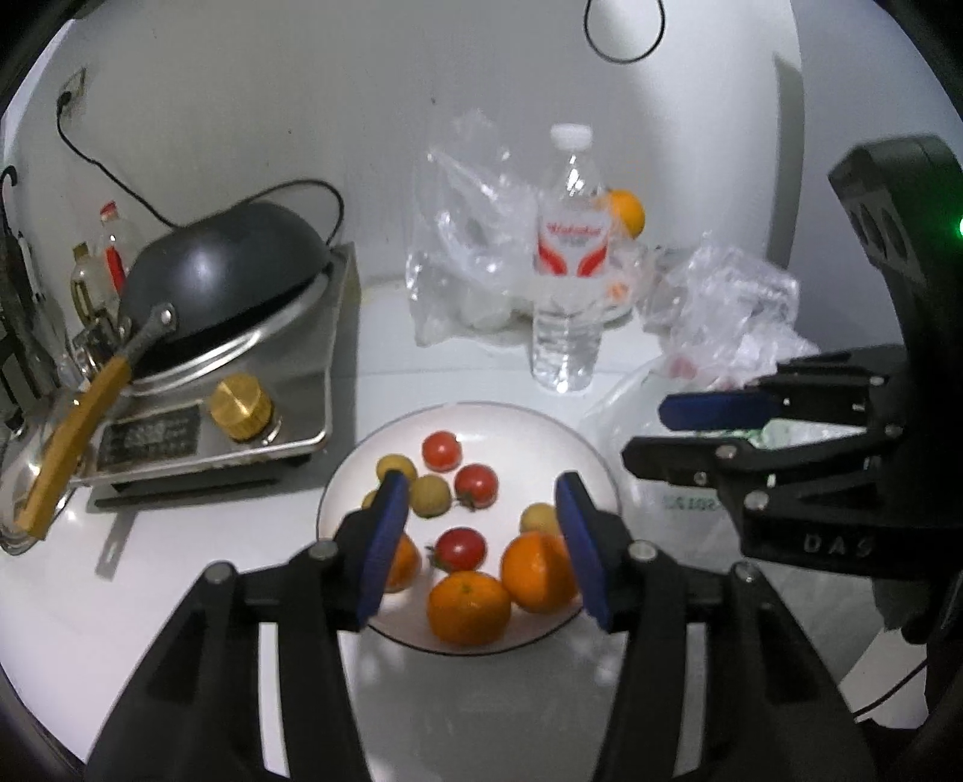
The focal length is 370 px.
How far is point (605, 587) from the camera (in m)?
0.065
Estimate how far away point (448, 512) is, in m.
0.223
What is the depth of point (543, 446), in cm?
24.7
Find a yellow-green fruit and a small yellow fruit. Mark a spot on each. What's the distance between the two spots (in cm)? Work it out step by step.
Yellow-green fruit: pixel (429, 492), depth: about 21.0 cm
Small yellow fruit: pixel (623, 204), depth: about 48.4 cm
Gap across the image: about 42.6 cm
Depth gap = 48.4 - 21.0 = 27.4 cm
Straight-line distance = sqrt(gap across the image^2 + depth gap^2) = sqrt(42.6^2 + 27.4^2) = 50.7 cm
